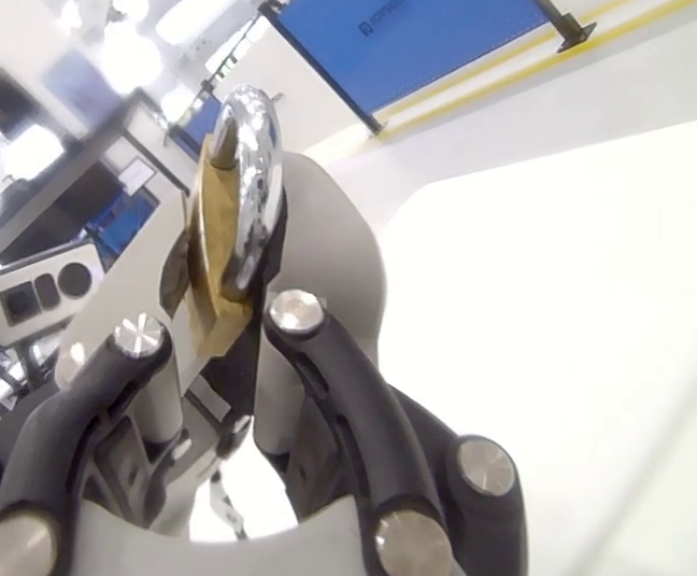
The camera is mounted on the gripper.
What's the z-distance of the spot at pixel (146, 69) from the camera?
Roughly 4.9 meters.
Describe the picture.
A gripper with grey fingers and black linkages holds a brass padlock with a shiny silver shackle beside a bright white surface, with a blue barrier and yellow floor lines in the background.
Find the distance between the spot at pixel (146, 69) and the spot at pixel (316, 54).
Roughly 2.7 meters.
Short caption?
Padlock in a robot gripper
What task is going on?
Gripping and holding a padlock
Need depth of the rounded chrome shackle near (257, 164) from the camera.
Roughly 0.1 meters.
